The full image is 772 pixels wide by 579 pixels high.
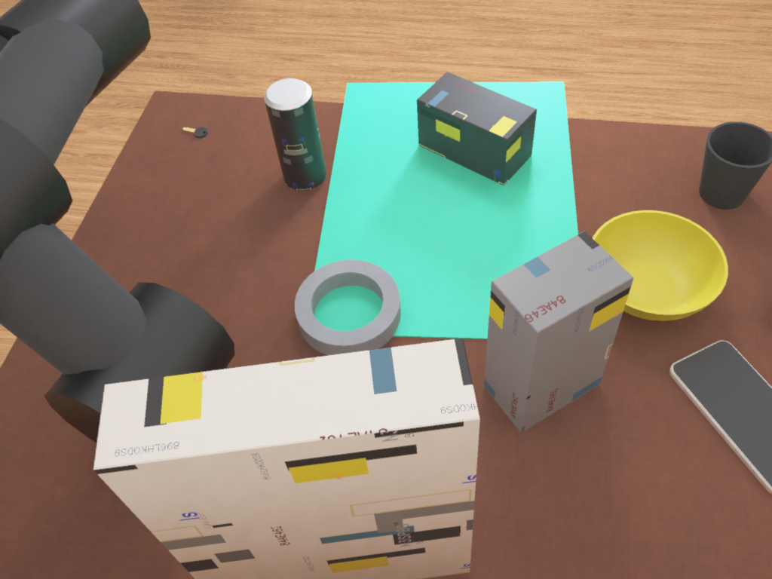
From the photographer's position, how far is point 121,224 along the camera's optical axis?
913 mm

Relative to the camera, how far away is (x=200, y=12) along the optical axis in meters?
2.258

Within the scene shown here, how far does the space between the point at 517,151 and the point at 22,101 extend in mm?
527

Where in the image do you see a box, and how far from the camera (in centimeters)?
(476, 127), 86.5 centimeters

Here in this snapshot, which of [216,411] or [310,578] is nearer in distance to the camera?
[216,411]

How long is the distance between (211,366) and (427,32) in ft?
5.560

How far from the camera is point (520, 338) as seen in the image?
60.9 centimetres

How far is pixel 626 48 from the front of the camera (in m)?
2.015

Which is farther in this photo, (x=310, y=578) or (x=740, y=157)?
(x=740, y=157)

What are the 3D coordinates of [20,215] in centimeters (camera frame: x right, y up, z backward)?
(-26.2, 5.3, -54.1)

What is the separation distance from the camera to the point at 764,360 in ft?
2.432

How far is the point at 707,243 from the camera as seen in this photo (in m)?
0.784

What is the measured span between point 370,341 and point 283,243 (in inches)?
7.38

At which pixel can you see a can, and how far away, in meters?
(295,133), 0.846 meters

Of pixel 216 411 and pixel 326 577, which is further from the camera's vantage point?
pixel 326 577

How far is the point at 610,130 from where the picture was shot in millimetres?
951

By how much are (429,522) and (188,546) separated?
16.8 centimetres

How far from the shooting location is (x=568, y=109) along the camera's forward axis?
74.26 inches

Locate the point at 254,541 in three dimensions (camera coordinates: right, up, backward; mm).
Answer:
(-92, -176, -526)
